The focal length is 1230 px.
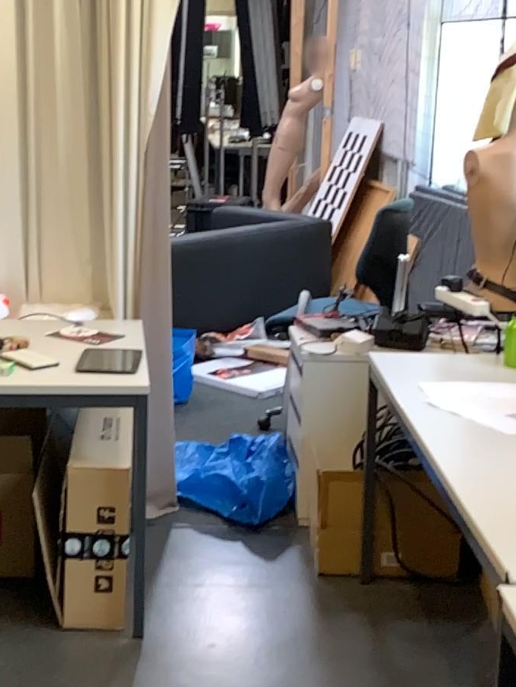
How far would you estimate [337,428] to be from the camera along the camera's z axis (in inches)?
165

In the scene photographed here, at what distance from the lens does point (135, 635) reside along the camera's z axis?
3.45 metres

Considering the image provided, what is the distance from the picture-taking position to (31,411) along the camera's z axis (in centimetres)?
347

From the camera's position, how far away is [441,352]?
3.87m

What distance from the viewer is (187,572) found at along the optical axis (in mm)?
3871

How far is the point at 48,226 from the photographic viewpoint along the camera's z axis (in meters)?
4.35

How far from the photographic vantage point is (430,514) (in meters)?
3.88

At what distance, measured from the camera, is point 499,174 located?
376 cm

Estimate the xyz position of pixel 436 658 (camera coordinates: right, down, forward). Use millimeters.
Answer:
(471, 840, 3375)

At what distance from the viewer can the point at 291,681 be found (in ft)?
10.6

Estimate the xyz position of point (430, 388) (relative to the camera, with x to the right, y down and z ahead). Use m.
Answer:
(0.46, 0.12, 3.38)

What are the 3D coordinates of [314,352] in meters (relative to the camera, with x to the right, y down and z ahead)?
(0.19, 0.03, 4.27)
